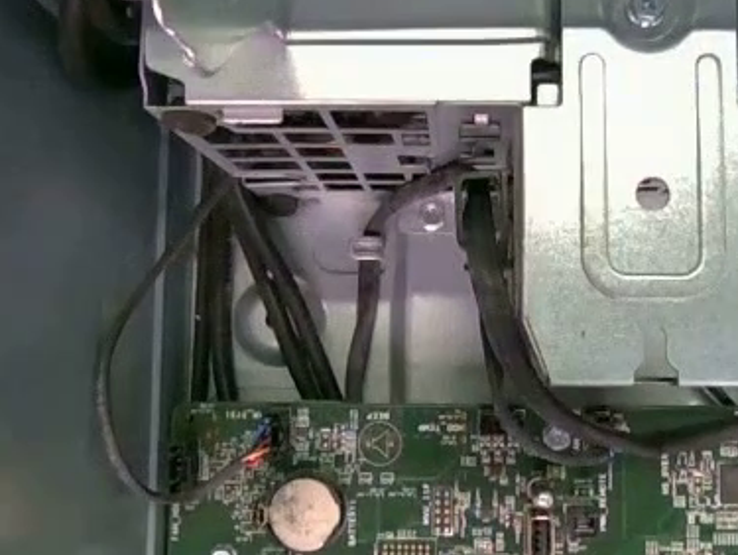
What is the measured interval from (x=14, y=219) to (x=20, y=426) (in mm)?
40

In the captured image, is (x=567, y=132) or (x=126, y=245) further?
(x=126, y=245)

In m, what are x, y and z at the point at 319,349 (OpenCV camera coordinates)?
(-0.014, 0.022, 0.238)

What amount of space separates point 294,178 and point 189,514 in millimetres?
101

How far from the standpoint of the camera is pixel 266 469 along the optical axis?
0.23 metres

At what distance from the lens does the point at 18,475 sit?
0.16 m

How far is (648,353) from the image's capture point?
0.14 meters

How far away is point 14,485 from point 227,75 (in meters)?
0.09

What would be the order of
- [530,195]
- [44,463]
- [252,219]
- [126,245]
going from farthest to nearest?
[252,219], [126,245], [44,463], [530,195]

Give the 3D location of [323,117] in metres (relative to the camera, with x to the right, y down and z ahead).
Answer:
(-0.009, -0.033, 0.162)

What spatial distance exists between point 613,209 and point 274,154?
8.9 centimetres

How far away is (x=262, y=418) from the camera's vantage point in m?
0.23

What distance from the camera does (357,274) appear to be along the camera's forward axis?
246mm

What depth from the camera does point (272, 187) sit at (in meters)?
0.23

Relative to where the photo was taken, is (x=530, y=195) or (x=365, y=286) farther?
(x=365, y=286)

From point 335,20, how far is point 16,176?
0.07 metres

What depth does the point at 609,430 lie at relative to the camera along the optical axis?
0.18 meters

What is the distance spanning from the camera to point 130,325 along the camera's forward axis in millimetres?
209

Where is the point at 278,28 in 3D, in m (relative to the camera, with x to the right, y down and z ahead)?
(-0.017, -0.046, 0.149)

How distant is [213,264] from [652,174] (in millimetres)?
148

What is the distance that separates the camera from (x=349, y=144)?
7.21 inches

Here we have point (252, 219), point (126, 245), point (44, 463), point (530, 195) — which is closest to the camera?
point (530, 195)

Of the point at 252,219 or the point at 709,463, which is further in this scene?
the point at 252,219
